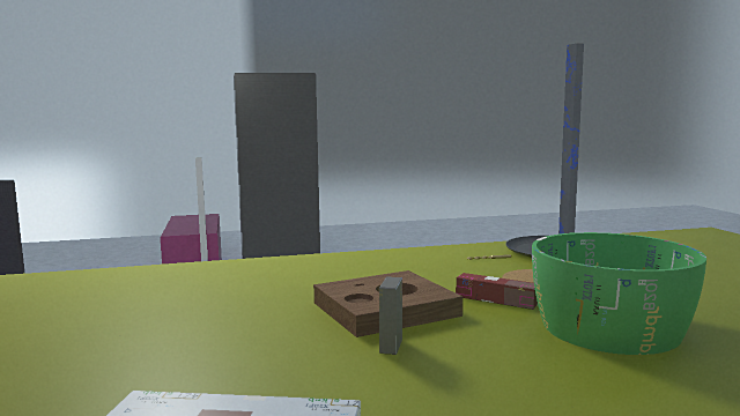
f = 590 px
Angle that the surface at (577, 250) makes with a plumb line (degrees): 4 degrees
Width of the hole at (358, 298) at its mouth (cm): 3 cm
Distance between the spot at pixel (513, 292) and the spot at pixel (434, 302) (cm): 10 cm
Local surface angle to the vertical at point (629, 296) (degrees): 5 degrees
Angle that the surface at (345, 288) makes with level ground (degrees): 0 degrees
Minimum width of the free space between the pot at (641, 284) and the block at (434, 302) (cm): 7 cm
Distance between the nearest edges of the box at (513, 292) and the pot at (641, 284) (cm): 1 cm
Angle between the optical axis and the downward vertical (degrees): 80 degrees
